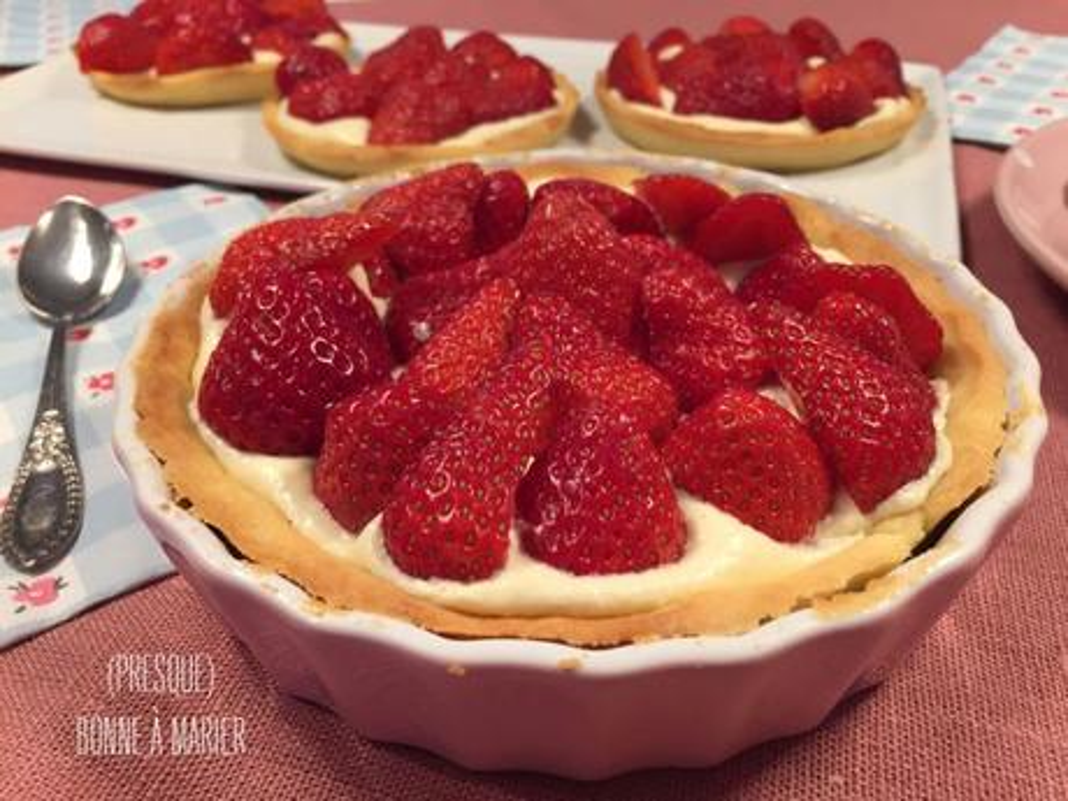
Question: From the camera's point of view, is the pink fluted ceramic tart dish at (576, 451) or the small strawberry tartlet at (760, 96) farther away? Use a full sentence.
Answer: Between the small strawberry tartlet at (760, 96) and the pink fluted ceramic tart dish at (576, 451), the one lying at greater depth is the small strawberry tartlet.

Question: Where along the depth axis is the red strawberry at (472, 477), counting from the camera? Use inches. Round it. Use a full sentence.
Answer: The camera is separated from the red strawberry at (472, 477) by 10 inches.

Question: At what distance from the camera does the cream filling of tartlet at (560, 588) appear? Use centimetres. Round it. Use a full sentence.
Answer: From the lens, the cream filling of tartlet at (560, 588) is about 25 centimetres away.

